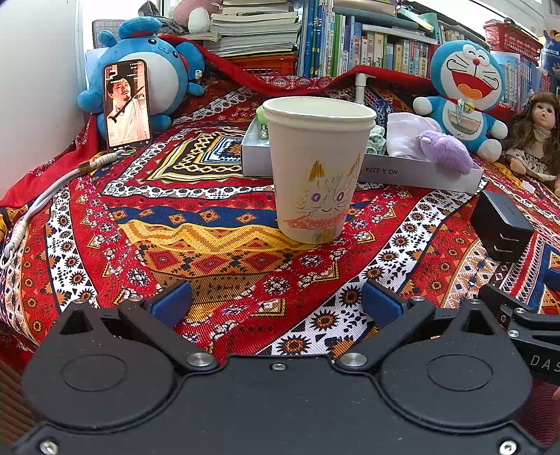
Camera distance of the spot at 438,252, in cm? It's about 18.4 centimeters away.
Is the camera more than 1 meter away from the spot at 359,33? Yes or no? No.
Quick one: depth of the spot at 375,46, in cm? About 49.7 centimeters from the camera.
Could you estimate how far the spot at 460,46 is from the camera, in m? Estimated at 0.328 meters.
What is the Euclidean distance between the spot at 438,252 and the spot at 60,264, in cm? About 31.3 centimeters apart.
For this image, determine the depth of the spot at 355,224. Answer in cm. Maybe 21.2 centimeters.
